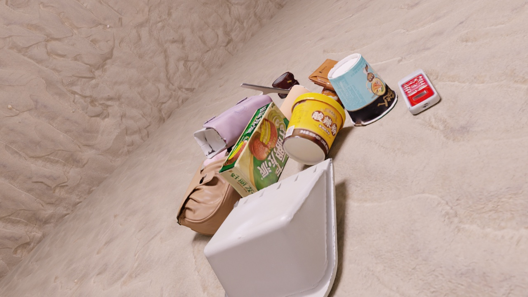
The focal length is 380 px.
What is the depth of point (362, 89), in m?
0.729
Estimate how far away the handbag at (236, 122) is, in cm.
101.7
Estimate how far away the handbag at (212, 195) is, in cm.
91.0
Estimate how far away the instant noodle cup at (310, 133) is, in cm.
79.8
